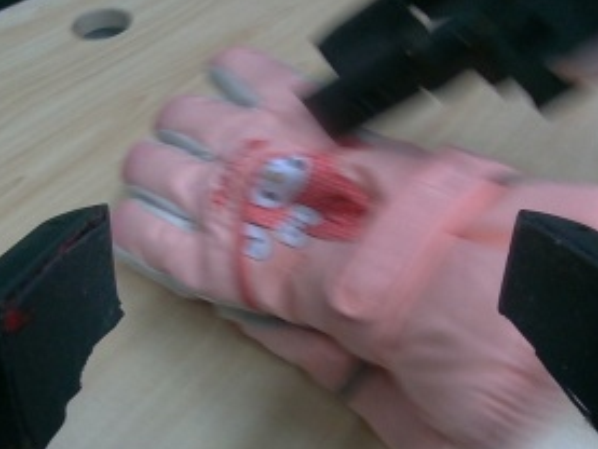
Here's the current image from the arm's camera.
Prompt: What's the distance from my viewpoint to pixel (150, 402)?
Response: I'd say 0.199 meters.

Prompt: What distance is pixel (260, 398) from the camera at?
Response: Roughly 0.203 meters from the viewpoint.

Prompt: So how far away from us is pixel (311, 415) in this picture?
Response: 0.200 meters.

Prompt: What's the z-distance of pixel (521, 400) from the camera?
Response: That's 0.130 meters.

